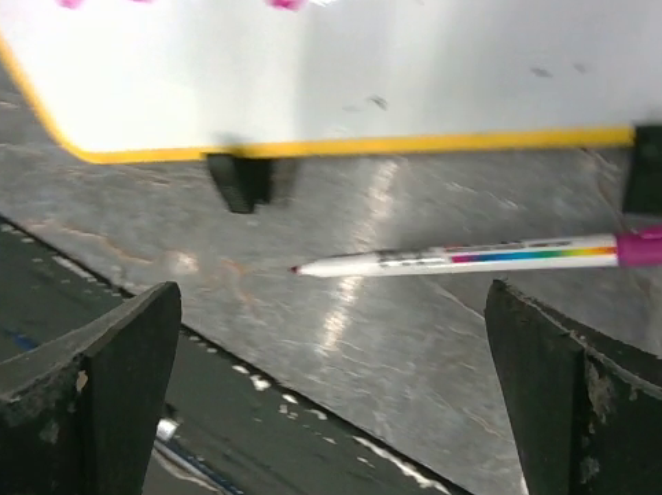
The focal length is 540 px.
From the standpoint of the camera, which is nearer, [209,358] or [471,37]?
[471,37]

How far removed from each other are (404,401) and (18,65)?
223 mm

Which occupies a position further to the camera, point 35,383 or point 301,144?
point 301,144

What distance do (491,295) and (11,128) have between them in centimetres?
29.7

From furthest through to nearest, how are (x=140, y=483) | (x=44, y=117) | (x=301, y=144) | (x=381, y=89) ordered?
1. (x=44, y=117)
2. (x=301, y=144)
3. (x=381, y=89)
4. (x=140, y=483)

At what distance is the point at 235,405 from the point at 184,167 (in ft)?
0.387

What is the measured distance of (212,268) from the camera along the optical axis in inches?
10.27

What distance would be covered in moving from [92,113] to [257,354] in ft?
0.434

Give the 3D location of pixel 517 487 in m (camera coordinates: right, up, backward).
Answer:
(0.072, -0.093, -0.209)

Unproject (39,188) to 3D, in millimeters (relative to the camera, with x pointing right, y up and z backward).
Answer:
(-168, 34, -308)

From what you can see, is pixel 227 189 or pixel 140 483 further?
pixel 227 189

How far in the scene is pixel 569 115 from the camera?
0.158 meters

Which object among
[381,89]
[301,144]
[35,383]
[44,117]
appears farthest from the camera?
[44,117]

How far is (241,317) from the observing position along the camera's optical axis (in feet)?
0.842

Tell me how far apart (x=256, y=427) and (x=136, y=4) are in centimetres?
18.9

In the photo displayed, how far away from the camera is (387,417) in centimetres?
23.0

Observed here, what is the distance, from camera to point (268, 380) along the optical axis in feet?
0.830

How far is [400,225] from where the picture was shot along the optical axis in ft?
0.717

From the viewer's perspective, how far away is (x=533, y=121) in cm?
16.4

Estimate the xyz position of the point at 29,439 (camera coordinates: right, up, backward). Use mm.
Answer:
(-44, -28, -78)

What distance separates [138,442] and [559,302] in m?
0.149

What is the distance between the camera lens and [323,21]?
0.550 feet

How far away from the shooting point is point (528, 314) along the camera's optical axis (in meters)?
0.119
